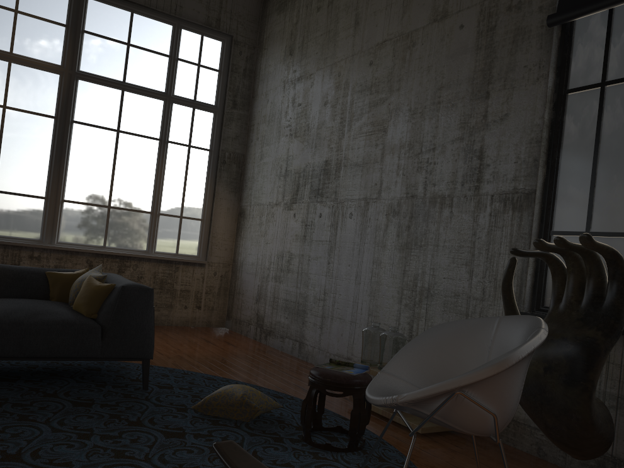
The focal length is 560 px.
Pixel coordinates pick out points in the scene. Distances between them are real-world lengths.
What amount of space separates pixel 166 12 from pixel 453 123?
16.0 feet

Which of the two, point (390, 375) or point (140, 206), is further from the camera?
point (140, 206)

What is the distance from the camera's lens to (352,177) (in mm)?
6067

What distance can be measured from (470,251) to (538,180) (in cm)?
79

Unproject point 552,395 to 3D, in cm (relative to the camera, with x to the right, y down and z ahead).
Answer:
(135, 90, 310)

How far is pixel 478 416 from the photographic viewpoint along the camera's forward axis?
2.41 metres

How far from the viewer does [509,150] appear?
4344mm

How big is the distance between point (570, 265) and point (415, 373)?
119 centimetres

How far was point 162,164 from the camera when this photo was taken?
789 centimetres

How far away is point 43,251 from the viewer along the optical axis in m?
7.06

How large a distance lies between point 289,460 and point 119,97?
5928 mm

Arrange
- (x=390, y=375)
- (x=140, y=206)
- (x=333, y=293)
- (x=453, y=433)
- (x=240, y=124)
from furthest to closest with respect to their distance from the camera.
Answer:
(x=240, y=124)
(x=140, y=206)
(x=333, y=293)
(x=453, y=433)
(x=390, y=375)

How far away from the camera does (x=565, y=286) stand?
3.41 meters

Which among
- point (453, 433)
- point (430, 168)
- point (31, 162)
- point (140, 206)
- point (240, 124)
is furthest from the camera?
point (240, 124)

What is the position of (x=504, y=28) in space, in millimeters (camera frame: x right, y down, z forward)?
(1548, -1659, 4547)

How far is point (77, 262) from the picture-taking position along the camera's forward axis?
23.9 feet

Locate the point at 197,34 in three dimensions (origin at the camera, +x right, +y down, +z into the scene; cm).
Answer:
(-166, -289, 816)

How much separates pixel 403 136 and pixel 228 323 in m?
4.25

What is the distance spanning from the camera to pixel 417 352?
3024 millimetres

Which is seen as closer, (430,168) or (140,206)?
(430,168)

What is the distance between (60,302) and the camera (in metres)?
4.59

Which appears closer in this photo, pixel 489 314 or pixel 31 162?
pixel 489 314

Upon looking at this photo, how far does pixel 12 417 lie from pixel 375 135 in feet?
13.4
